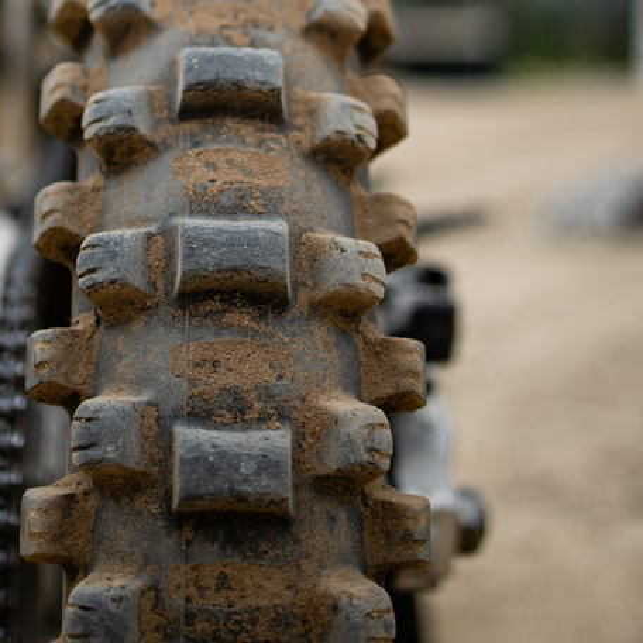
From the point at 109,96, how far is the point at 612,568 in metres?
1.75

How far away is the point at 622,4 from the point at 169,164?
3003cm

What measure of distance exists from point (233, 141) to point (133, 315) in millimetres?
189

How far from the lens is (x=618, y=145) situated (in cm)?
927

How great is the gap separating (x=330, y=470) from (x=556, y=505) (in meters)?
1.95

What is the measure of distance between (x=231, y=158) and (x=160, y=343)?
0.19 metres

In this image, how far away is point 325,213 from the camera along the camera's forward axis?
993 mm

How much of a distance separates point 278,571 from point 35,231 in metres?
0.39

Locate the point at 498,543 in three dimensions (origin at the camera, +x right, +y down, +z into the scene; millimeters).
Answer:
(391, 493, 2472)

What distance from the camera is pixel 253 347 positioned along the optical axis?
2.96 feet

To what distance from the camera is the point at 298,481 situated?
883 millimetres

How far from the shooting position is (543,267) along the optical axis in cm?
531

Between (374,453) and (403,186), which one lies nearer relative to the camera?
(374,453)

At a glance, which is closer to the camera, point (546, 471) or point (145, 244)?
point (145, 244)

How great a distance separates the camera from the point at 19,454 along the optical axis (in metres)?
1.15

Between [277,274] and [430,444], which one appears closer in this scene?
[277,274]

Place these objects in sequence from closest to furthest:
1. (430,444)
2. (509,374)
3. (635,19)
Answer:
(430,444) → (509,374) → (635,19)

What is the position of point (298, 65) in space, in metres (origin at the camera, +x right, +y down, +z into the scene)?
(-0.02, -0.25, 1.07)

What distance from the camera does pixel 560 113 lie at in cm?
1200

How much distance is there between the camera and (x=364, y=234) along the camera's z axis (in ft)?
3.41

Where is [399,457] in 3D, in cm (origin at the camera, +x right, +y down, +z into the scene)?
(9, 15, 123)

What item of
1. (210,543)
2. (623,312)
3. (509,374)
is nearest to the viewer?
(210,543)

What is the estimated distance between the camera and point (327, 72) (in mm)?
1095
